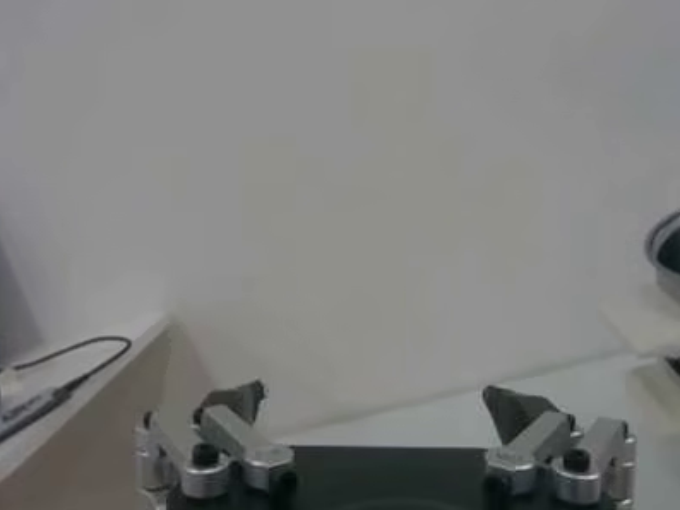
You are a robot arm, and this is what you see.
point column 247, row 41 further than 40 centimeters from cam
yes
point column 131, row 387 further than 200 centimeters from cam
no
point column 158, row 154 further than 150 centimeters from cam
no
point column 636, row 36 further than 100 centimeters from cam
no
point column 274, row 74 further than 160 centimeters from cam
no
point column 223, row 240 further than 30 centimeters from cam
yes
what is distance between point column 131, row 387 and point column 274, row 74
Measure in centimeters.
46.1 centimeters
